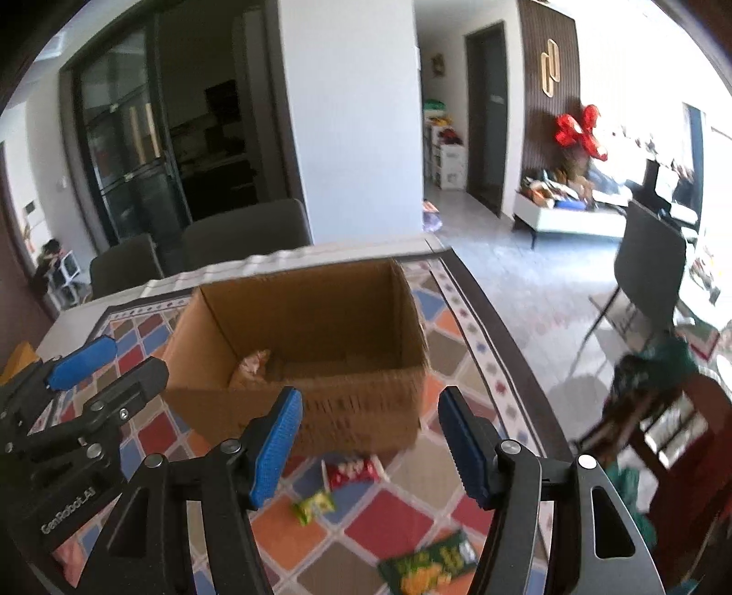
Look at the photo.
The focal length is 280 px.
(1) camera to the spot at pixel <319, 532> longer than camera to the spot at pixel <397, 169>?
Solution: no
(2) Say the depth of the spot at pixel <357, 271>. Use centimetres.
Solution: 29.0cm
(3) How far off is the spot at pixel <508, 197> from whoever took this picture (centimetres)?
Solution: 223.8cm
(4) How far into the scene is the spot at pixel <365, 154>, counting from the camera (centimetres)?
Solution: 117.3cm
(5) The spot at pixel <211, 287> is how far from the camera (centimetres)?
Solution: 28.5cm
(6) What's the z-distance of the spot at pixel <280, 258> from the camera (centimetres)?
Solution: 63.1cm
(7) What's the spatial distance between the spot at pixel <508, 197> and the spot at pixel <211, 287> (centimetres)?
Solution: 266.7cm
